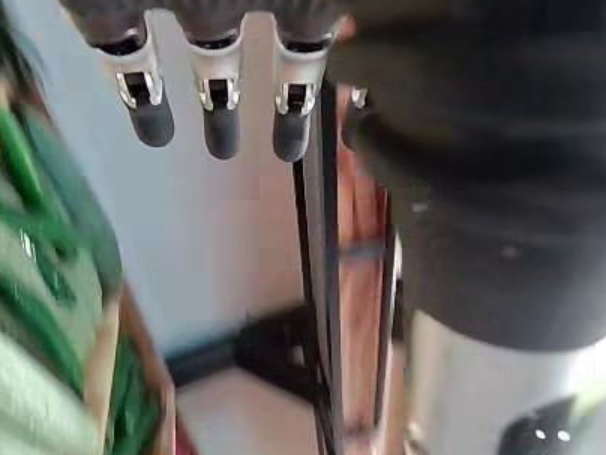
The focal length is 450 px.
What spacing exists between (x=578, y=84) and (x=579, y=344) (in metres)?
0.045

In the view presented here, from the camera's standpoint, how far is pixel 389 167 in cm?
7.7

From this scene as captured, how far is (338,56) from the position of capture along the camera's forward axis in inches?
3.12

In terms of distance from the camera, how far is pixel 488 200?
0.225 ft

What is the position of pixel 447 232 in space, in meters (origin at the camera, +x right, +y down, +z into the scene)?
(0.023, 0.001, 0.074)

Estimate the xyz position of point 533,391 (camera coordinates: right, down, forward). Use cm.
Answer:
(4.2, 3.0, 8.4)

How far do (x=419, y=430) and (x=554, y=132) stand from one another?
3.10 inches

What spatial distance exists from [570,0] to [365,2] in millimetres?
26

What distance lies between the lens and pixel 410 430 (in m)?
0.106

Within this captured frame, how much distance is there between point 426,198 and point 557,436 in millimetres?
70

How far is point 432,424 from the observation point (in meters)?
0.101

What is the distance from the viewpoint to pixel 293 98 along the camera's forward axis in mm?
175

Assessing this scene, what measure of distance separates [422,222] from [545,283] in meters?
0.021

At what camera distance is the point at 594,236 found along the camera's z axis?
6.9 cm

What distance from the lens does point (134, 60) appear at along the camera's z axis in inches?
5.03

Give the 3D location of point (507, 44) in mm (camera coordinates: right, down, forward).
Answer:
(24, -22, 58)

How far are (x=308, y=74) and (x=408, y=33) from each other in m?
0.085

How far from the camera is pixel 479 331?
8.2 cm
